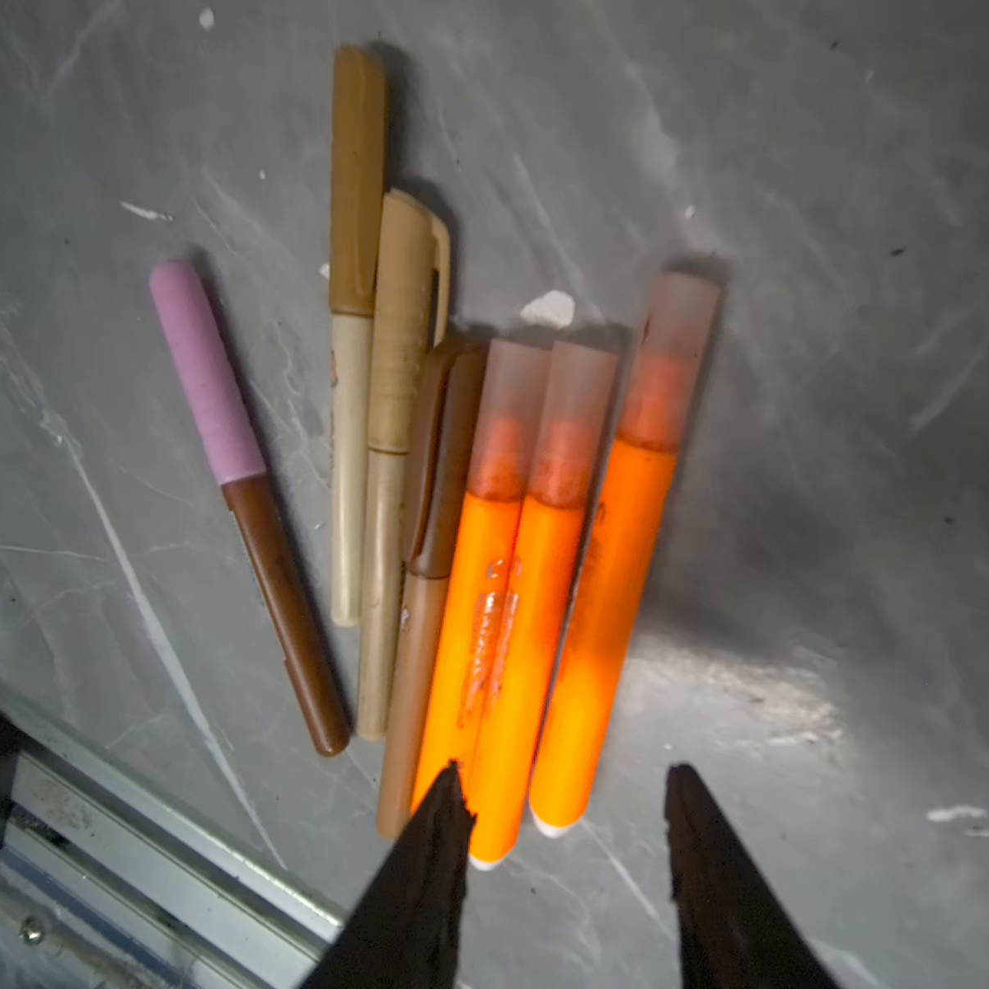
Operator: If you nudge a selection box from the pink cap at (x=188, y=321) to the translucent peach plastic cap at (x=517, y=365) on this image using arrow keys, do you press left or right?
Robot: right
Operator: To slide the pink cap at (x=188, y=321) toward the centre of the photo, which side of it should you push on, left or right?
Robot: left
